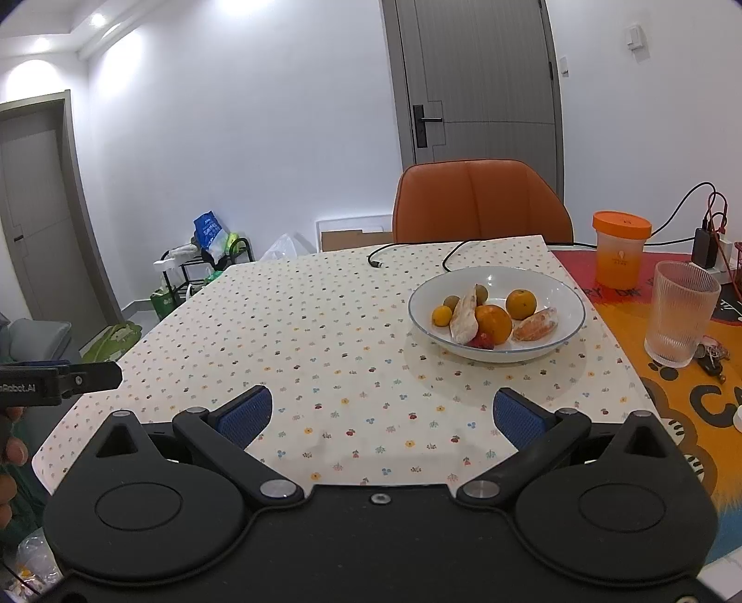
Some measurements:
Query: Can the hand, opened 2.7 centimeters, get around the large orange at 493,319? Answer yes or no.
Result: no
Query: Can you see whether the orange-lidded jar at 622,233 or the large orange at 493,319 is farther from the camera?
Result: the orange-lidded jar
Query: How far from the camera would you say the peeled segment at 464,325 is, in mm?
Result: Approximately 353 millimeters.
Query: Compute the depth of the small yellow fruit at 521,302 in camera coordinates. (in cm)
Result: The depth is 38.7 centimeters.
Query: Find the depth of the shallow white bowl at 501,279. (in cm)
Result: About 45.8 centimeters from the camera.
